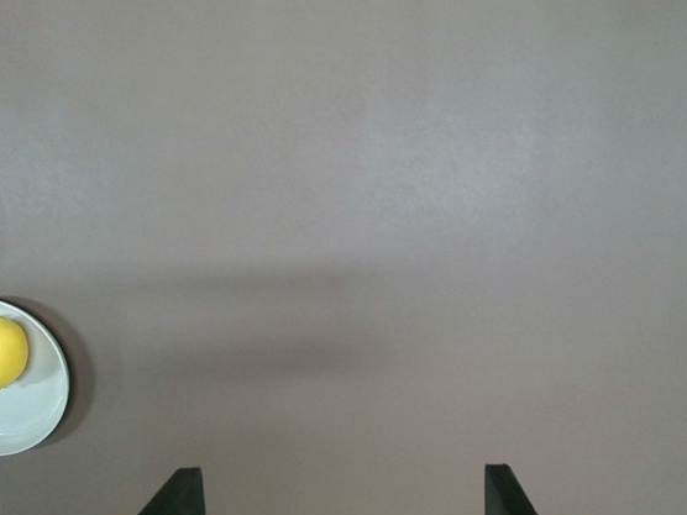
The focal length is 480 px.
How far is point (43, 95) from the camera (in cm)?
53.2
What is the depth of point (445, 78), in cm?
52.7
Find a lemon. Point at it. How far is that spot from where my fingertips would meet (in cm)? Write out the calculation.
Where the fingertips would meet: at (345, 472), depth ≈ 16.4 cm
Lemon: at (1, 339), depth ≈ 53.3 cm
Forward = object depth − fingertip depth = 53.3 − 16.4 = 36.9 cm
Right of the fingertips ≈ -41.2 cm
Down from the fingertips ≈ -1.4 cm
Distance = √(forward² + right² + down²) = √(36.9² + (-41.2)² + (-1.4)²) = 55.3 cm
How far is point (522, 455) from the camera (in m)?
0.60
